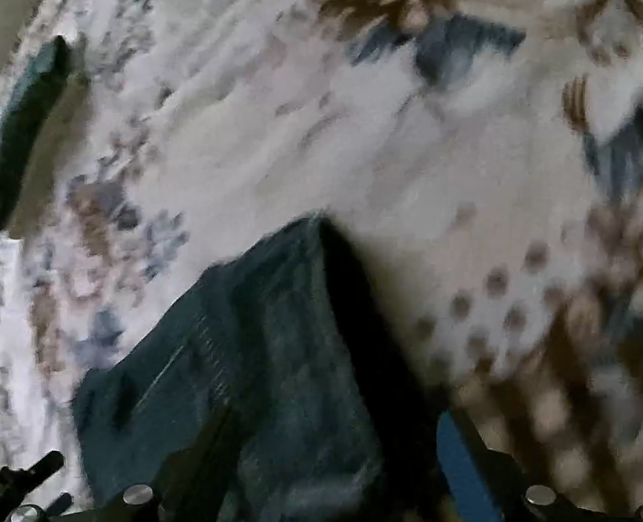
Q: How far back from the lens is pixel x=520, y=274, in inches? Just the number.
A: 6.2
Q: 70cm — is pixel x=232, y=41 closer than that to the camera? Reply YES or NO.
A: YES.
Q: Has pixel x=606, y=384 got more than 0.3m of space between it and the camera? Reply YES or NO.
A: NO.
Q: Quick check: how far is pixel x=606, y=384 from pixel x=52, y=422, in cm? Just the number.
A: 60.1
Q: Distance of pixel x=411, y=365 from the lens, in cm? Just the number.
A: 18.1
